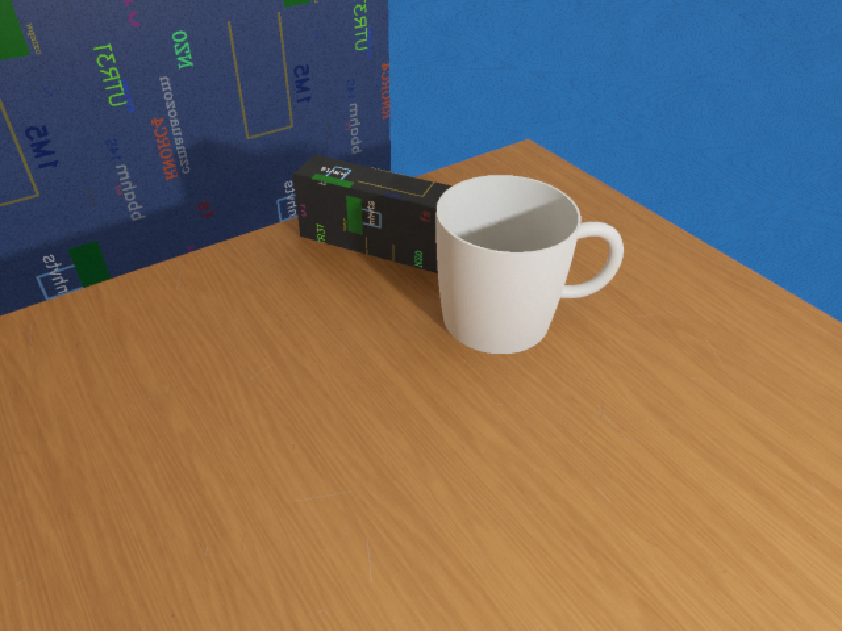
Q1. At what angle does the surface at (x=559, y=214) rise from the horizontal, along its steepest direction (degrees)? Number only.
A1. 88

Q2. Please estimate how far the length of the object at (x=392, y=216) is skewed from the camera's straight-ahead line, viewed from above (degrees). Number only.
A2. 68

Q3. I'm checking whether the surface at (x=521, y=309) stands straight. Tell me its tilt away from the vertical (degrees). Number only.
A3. 5

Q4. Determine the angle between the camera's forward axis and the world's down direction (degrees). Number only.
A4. 49

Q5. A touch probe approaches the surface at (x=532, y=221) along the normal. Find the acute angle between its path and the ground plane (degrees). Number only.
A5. 3

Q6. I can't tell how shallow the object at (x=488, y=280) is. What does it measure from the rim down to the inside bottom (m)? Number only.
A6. 0.089

